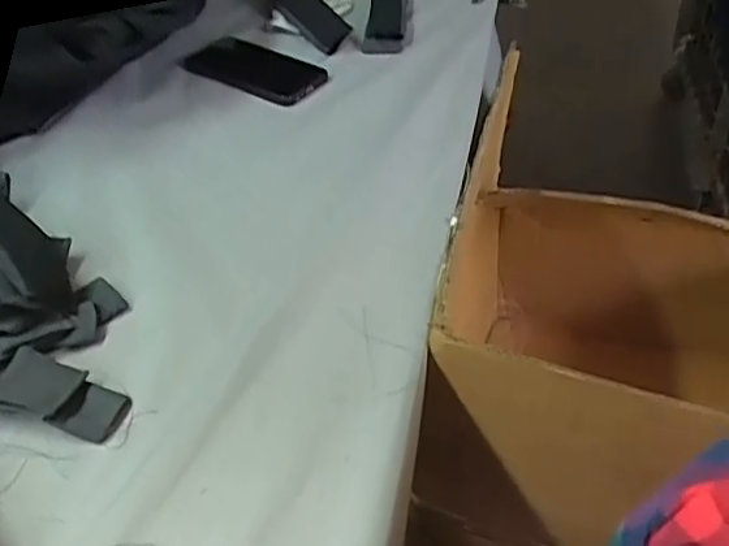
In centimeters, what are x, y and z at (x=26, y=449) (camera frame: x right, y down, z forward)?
(-22.1, 11.5, 48.5)

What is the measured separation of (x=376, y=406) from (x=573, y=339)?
0.707 m

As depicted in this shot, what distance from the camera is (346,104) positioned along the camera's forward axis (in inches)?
30.51

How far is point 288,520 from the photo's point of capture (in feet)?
1.460

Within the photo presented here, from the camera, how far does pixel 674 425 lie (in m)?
0.486

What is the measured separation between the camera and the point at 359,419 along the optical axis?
1.602 ft

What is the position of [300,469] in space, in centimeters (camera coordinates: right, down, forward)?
(-4.1, 12.5, 47.1)

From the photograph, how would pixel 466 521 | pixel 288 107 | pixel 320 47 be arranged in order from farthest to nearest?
pixel 320 47, pixel 288 107, pixel 466 521

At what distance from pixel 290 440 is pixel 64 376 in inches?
6.49

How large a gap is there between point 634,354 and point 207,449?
0.809 m

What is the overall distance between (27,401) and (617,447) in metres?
0.399

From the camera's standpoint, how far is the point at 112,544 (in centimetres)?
43.8

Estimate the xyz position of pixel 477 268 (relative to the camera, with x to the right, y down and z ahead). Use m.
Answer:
(0.159, -0.006, 1.044)

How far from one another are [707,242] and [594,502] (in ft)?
1.688

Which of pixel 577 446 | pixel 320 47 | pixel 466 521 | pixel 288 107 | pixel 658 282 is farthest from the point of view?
pixel 658 282

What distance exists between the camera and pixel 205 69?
2.752 ft

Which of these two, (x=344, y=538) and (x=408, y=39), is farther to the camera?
(x=408, y=39)

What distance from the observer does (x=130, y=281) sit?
1.964 ft

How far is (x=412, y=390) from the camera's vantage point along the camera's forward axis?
1.645 feet

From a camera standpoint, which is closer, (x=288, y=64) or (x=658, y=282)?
(x=288, y=64)

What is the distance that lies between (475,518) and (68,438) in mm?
335

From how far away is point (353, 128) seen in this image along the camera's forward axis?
2.550 ft

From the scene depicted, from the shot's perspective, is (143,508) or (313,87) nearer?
(143,508)
